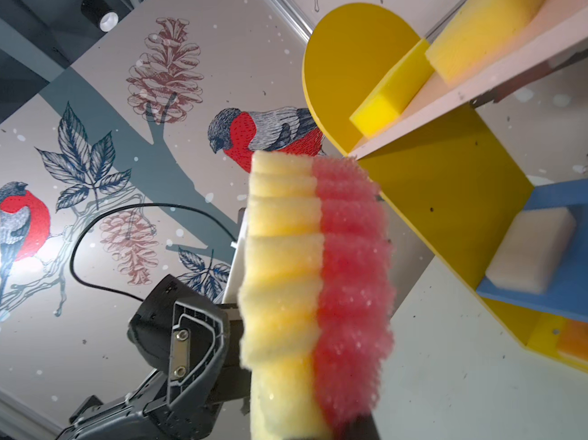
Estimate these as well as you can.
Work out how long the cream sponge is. Around 117 mm
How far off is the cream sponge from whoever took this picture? Around 386 mm
